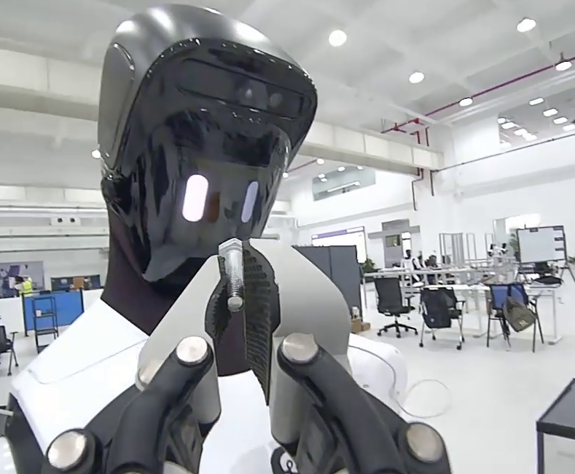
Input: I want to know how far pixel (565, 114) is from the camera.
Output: 570.3 centimeters from the camera.
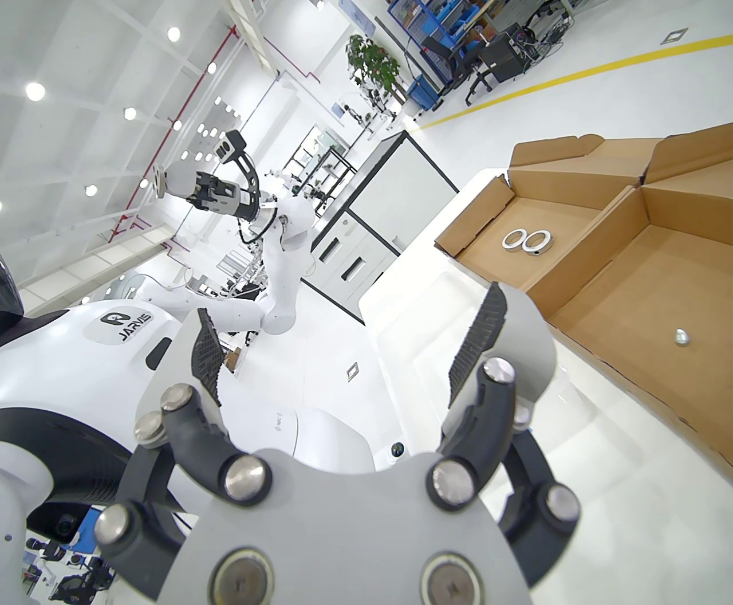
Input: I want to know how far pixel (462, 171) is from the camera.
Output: 263.2 centimeters from the camera.
